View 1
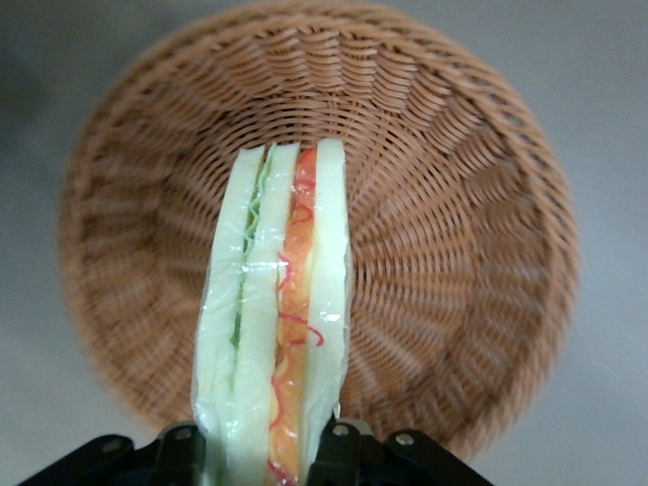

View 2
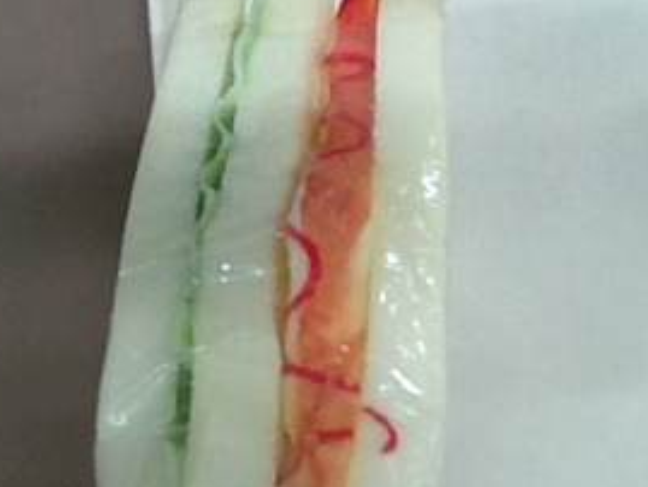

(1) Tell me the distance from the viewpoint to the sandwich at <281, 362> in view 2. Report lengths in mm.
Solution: ~126 millimetres.
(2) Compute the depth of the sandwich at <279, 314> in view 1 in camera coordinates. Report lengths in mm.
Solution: ~125 millimetres.
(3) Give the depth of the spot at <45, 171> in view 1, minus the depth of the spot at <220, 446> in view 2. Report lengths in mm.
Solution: 152 millimetres.
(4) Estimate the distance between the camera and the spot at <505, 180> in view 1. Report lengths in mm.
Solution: ~213 millimetres.
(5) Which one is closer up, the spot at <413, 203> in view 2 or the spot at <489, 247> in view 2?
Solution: The spot at <413, 203> in view 2.
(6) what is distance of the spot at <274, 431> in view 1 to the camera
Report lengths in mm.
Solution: ~113 millimetres.
